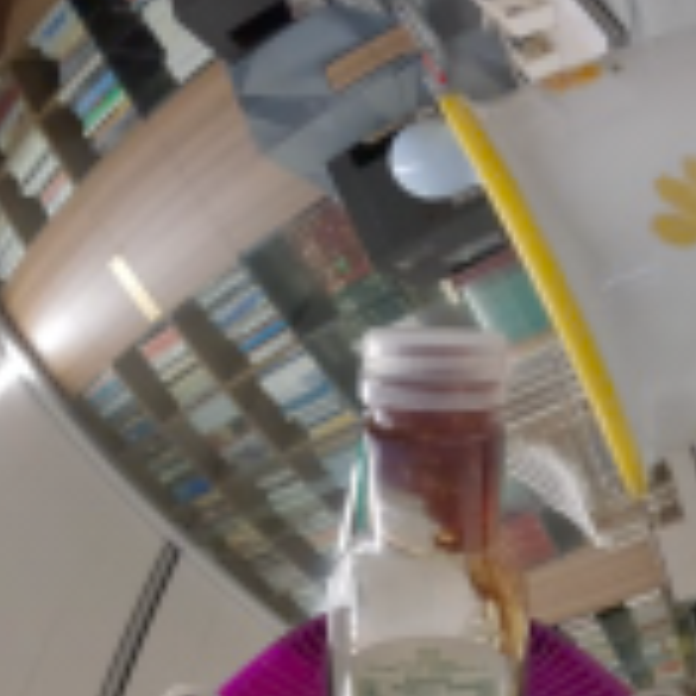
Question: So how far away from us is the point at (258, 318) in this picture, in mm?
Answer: Approximately 2254 millimeters.

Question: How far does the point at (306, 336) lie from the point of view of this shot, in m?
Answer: 2.249 meters from the camera.

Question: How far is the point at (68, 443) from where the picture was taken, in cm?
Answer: The camera is 271.3 centimeters from the point at (68, 443).

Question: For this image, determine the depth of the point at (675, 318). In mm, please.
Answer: Roughly 69 millimeters.

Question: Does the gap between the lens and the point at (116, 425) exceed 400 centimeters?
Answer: No.

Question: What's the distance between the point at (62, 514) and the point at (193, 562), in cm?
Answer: About 94.0 centimeters apart.

